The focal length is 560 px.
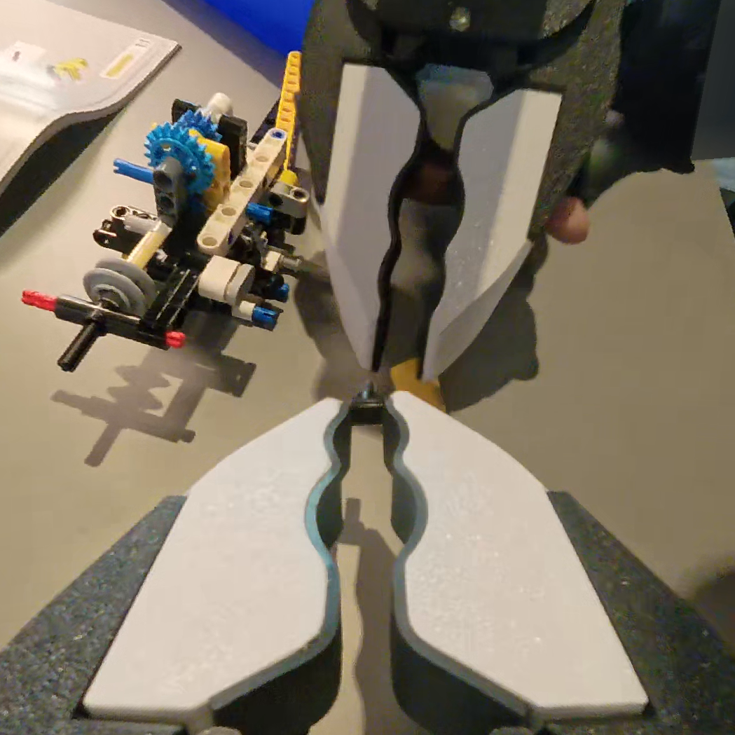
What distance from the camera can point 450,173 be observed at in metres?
0.23

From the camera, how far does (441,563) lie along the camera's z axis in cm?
7.8

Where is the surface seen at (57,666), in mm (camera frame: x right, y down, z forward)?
(-37, 36, 63)

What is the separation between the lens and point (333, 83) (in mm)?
187

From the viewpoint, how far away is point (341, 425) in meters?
0.12

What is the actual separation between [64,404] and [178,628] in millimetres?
139

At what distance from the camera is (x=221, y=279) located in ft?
0.58

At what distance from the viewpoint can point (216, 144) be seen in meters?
0.19

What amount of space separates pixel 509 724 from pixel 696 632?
0.03 metres

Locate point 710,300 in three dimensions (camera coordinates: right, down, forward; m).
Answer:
(0.166, -0.029, 0.280)

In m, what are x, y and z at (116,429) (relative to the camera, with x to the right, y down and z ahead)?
(-0.081, 0.022, 0.181)

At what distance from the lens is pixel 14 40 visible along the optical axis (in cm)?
30.5

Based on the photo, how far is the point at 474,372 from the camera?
22.4cm

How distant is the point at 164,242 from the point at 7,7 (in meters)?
0.24

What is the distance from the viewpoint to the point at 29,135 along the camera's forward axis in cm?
23.6
